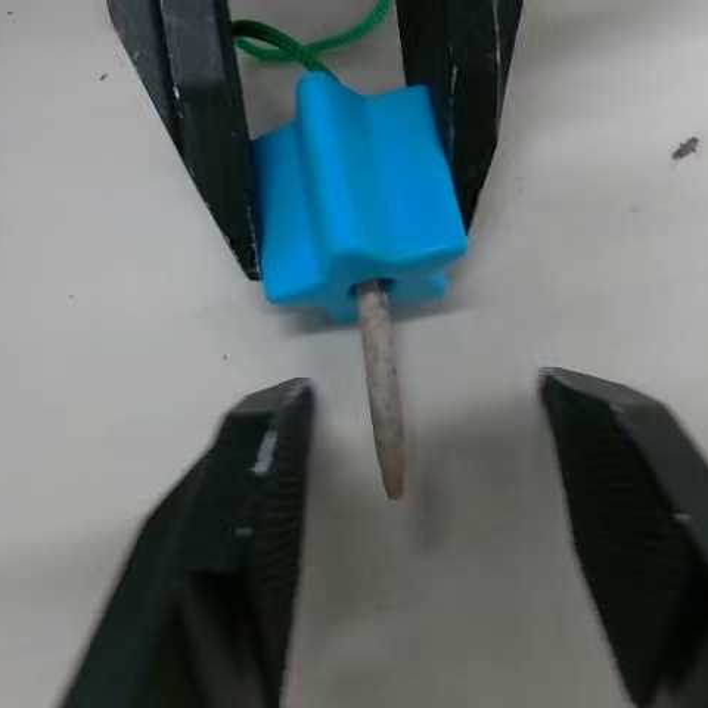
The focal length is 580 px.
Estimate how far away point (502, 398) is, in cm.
10.2
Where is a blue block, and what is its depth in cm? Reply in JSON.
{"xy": [354, 177], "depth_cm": 8.7}
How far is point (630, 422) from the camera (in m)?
0.075
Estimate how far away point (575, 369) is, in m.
0.102
